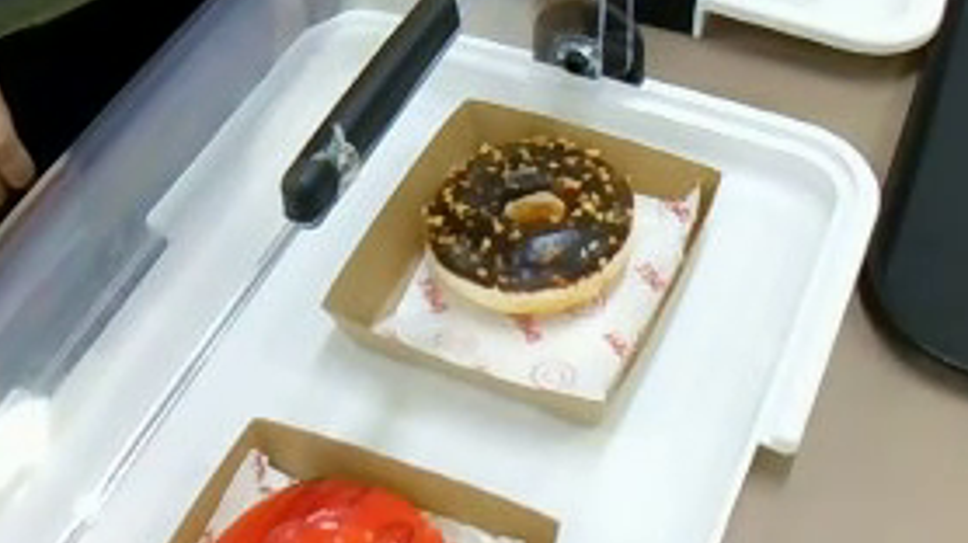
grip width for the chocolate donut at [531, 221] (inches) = 3.5
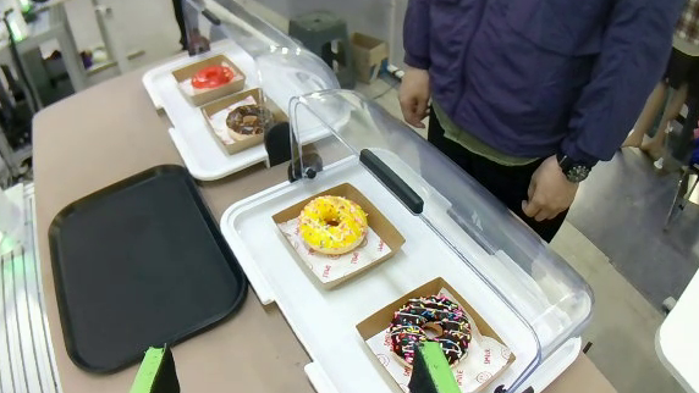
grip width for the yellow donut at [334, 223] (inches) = 3.5
